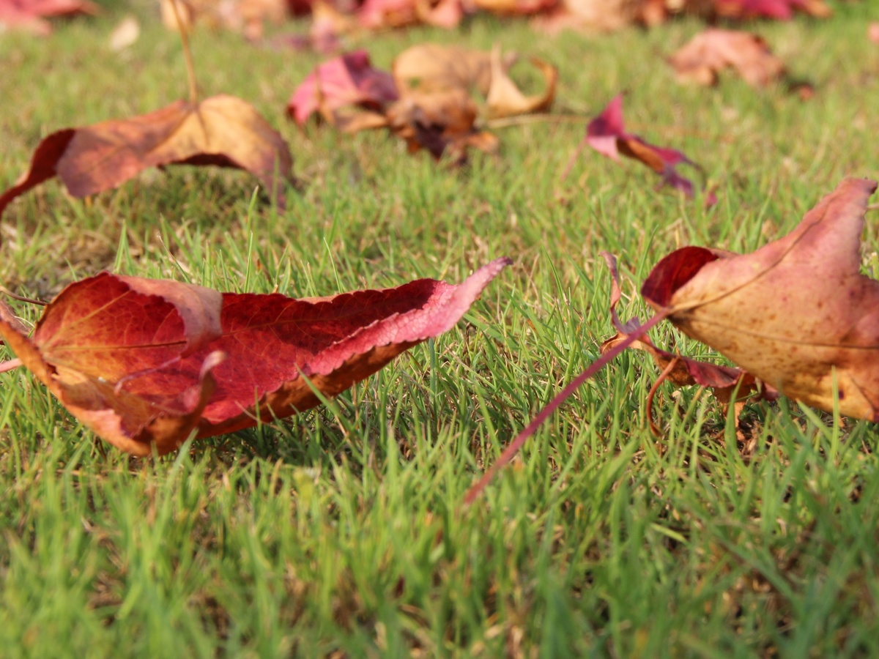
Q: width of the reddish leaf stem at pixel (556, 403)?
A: 0.2 centimeters
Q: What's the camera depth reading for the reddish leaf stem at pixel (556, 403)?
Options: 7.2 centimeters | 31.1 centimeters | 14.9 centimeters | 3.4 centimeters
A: 31.1 centimeters
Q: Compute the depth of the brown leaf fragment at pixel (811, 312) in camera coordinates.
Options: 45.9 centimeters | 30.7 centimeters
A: 30.7 centimeters
